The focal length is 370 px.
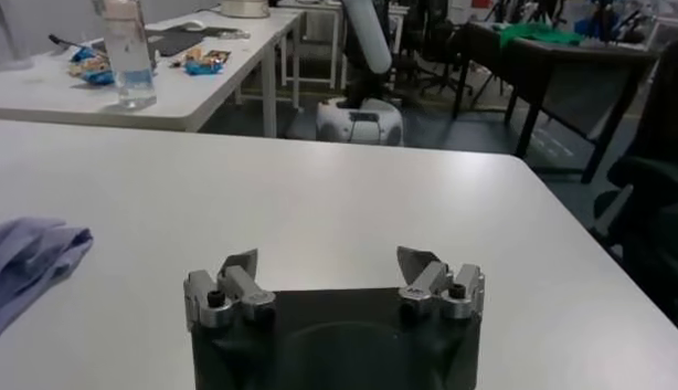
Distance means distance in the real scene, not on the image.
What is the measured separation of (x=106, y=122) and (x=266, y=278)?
549mm

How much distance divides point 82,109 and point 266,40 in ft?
3.079

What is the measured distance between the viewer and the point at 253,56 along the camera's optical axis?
4.060 ft

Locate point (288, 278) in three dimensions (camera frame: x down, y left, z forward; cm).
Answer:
(8.1, 4.8, 35.0)

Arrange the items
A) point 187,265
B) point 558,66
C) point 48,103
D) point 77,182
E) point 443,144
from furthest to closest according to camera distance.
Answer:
point 443,144 > point 558,66 > point 48,103 > point 77,182 > point 187,265

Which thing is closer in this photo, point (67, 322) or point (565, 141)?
point (67, 322)

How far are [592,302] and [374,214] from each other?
23.6 cm

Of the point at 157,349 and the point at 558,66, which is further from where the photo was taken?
the point at 558,66

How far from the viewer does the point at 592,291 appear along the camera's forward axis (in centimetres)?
35.5

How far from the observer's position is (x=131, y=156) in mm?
542

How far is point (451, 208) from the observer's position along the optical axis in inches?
18.61

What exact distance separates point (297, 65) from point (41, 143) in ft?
9.286

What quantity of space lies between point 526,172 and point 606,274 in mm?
223

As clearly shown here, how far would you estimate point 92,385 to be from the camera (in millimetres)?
249

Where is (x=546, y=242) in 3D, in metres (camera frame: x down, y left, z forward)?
(0.055, -0.239, 0.420)

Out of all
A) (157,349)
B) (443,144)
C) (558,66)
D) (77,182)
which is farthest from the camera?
(443,144)

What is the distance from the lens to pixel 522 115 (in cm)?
334.7

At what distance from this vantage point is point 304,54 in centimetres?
476.6

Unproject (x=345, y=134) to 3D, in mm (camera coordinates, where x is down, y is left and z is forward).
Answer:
(-372, -36, 2259)

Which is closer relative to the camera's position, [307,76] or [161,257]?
[161,257]

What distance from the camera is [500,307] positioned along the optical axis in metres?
0.332

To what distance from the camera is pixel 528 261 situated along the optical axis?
0.389 m

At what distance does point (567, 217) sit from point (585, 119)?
2.169m
